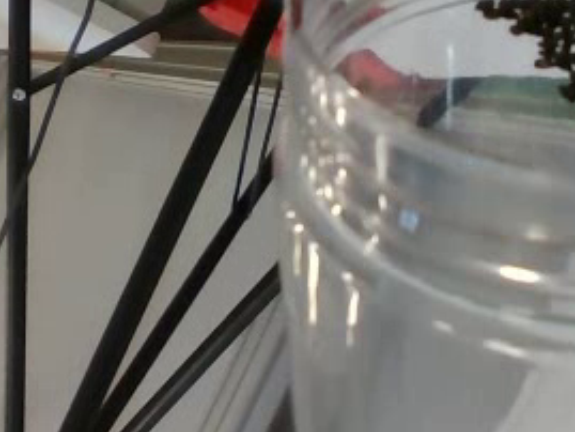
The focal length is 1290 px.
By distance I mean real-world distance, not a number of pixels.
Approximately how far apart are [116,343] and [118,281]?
2.767ft

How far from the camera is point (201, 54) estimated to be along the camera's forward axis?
1631 millimetres

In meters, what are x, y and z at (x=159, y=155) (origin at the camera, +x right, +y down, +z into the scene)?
(-0.181, -0.086, 1.816)

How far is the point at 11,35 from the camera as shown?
0.894m

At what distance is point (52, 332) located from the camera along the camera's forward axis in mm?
1875

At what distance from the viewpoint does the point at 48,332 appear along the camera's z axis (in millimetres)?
1882

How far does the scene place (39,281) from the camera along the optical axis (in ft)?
6.560

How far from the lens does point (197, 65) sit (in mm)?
1621

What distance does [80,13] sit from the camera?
1283 mm

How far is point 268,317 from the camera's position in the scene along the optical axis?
114.6cm

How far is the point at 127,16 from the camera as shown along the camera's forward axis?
4.271ft

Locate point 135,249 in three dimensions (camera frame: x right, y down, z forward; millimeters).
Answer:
(-206, 45, 1747)

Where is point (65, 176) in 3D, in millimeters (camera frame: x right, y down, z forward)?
(-360, -64, 2086)
